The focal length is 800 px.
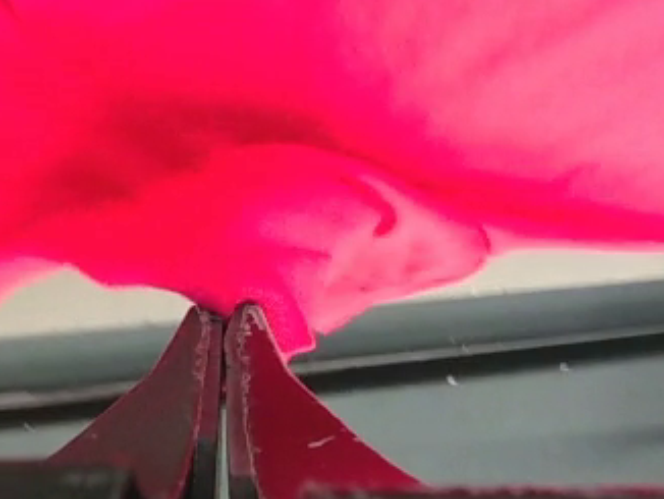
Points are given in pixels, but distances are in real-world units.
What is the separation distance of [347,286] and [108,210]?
85 mm

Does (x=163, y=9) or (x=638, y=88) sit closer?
(x=163, y=9)

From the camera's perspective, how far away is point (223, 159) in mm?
256

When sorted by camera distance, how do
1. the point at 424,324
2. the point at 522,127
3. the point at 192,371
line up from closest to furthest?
the point at 192,371
the point at 522,127
the point at 424,324

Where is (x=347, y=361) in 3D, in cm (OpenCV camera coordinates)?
(0.5, 4.6, 33.1)

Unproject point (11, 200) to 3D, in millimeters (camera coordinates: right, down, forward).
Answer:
(-101, -15, 240)

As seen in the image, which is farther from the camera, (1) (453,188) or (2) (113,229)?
(1) (453,188)

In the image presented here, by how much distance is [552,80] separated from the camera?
0.950 feet

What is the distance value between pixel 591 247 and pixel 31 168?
8.65 inches

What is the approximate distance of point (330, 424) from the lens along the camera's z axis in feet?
0.30

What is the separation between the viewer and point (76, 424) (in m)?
0.29

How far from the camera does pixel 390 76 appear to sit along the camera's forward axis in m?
0.27

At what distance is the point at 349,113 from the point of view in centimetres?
26.8

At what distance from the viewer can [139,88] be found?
238 mm

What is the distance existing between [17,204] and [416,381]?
0.18m

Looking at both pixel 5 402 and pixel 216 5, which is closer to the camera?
pixel 216 5

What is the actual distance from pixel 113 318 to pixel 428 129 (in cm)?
13.0

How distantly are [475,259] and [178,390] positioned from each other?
0.715 ft

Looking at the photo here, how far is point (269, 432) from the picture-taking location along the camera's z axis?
88 mm

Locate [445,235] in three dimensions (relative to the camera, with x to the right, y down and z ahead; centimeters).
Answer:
(3.9, -0.5, 29.1)

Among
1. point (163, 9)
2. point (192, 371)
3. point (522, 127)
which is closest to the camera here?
point (192, 371)

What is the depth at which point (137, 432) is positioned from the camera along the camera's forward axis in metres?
0.09

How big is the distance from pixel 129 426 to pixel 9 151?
0.17 m
